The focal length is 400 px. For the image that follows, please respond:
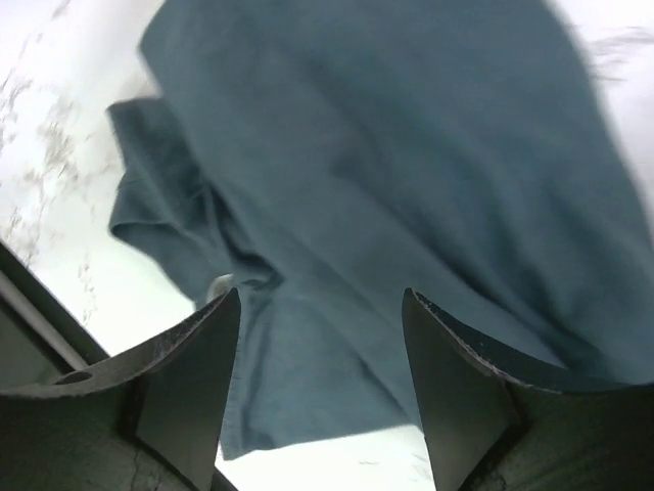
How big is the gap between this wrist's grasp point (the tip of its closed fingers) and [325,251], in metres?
0.032

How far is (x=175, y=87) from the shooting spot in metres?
0.180

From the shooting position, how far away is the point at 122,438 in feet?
0.213

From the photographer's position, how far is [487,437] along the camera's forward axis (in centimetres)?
7.4

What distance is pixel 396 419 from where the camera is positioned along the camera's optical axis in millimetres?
226

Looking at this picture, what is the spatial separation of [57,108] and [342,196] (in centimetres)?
20.6

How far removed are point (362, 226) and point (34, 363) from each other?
25.2 cm

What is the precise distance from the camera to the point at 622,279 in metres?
0.168

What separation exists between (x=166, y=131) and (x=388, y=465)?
229 mm

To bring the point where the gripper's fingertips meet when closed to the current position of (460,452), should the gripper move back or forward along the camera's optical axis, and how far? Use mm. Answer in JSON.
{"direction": "back", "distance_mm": 59}

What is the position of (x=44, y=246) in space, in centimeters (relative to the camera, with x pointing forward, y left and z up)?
(26.2, 18.6, 0.0)

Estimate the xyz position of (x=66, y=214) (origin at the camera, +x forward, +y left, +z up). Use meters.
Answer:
(0.256, 0.167, 0.021)

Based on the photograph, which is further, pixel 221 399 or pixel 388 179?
pixel 388 179

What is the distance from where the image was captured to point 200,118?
0.179m

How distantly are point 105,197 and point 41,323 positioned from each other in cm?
10.0

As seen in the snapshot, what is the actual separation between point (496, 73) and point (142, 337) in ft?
0.817

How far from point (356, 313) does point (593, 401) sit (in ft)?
0.503

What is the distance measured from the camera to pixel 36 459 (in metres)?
0.051

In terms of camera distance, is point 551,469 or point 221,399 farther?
point 221,399

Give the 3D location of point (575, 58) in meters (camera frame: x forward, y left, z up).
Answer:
(0.169, -0.107, 0.080)

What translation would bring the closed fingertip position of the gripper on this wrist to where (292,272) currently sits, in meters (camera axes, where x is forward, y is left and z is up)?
(0.045, 0.014, 0.008)

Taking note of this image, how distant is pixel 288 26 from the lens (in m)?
0.175

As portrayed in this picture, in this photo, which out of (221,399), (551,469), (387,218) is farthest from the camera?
(387,218)

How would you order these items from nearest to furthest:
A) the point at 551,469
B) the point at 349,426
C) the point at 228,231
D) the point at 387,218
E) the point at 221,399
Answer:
the point at 551,469, the point at 221,399, the point at 387,218, the point at 228,231, the point at 349,426

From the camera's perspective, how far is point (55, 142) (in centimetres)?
25.2

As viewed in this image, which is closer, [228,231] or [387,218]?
[387,218]

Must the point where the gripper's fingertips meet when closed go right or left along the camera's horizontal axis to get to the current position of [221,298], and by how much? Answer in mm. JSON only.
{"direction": "left", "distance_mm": 33}
